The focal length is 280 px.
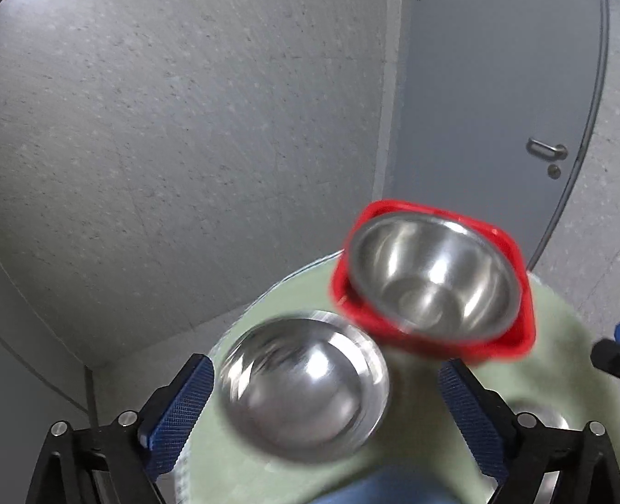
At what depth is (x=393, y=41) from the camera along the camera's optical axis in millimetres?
942

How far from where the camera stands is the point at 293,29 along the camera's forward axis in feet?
2.388

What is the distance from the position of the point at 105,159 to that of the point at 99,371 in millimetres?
1134

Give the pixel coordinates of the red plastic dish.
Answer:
(524, 325)

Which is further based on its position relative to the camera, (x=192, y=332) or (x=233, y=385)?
(x=192, y=332)

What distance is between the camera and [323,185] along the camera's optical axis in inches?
49.50

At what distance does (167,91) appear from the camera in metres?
0.656

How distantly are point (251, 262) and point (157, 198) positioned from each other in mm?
557

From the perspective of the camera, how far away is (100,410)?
3.227ft

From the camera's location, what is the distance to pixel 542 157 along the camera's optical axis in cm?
70.3

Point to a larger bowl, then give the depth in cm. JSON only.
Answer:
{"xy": [434, 279], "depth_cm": 38.2}

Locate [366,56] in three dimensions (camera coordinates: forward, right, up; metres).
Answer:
(0.937, 0.214, 0.785)

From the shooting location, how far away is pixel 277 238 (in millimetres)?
1301

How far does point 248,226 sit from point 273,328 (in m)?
0.890

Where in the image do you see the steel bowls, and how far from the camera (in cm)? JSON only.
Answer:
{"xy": [306, 390], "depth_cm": 29.8}

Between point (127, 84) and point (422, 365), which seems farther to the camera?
point (127, 84)

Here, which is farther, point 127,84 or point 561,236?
point 561,236

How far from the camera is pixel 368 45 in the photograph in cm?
90.5

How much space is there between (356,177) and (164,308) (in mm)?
1076

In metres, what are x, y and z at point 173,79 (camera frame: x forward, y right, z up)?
(0.644, -0.393, 0.497)
